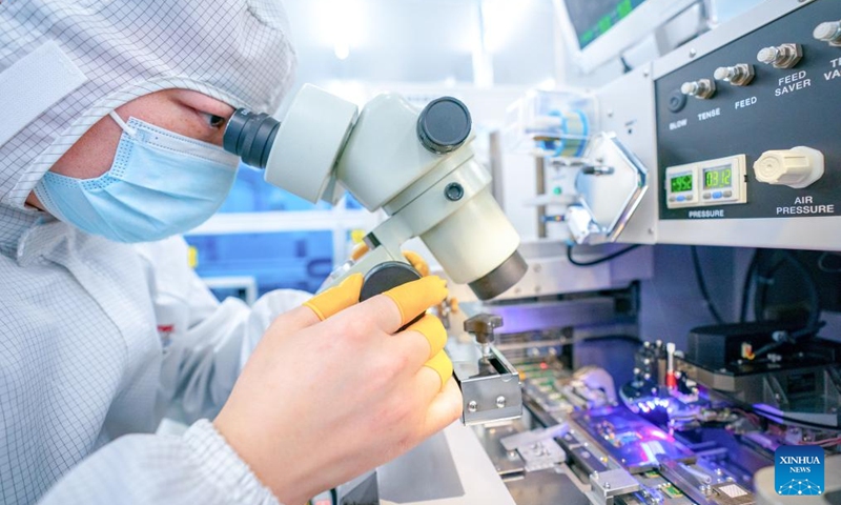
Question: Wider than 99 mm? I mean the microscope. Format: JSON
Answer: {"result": true}

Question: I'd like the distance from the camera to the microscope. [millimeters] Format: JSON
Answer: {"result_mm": 318}

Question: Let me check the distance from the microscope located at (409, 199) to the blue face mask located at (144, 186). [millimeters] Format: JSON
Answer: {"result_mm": 190}

